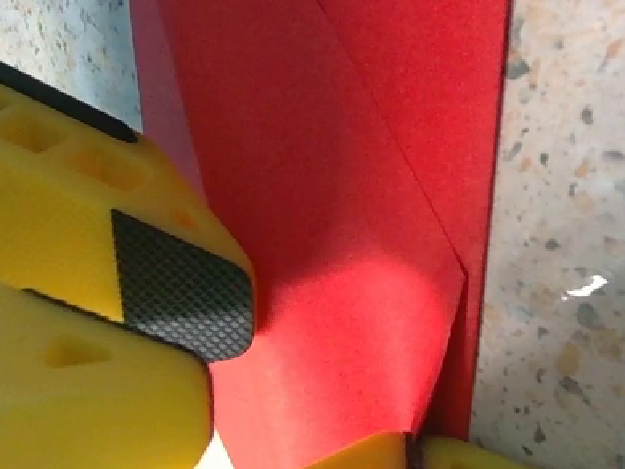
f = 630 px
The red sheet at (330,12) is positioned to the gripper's left.
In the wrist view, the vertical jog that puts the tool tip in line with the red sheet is 0.06 metres up.
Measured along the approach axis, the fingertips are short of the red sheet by 0.02 metres.
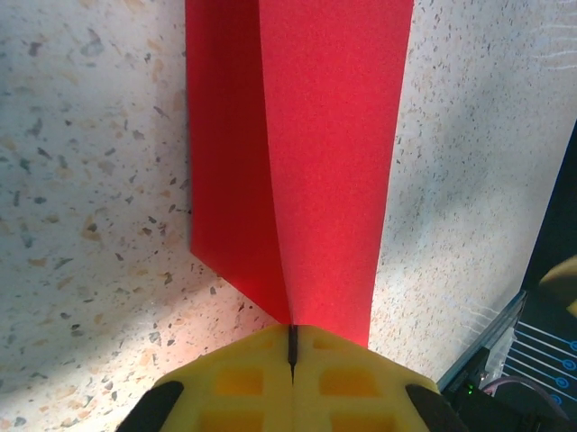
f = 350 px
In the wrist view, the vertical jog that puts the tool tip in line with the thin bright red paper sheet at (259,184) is 0.04 metres up.
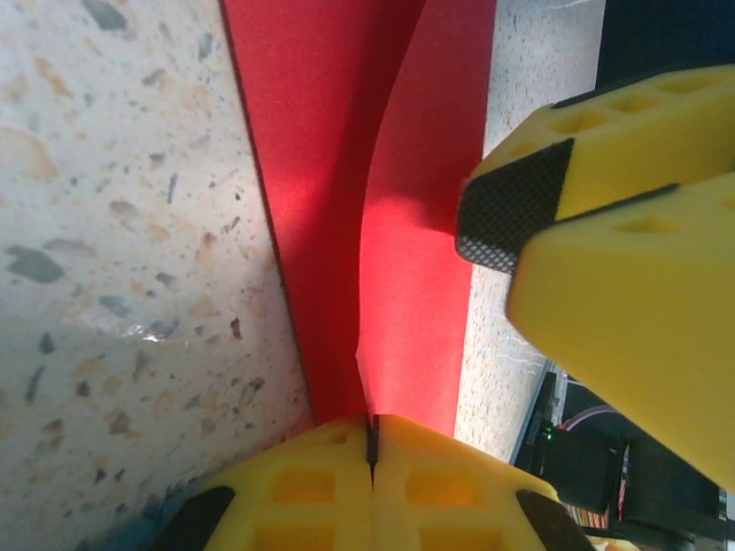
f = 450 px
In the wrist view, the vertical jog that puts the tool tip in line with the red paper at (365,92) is 0.07 metres up.
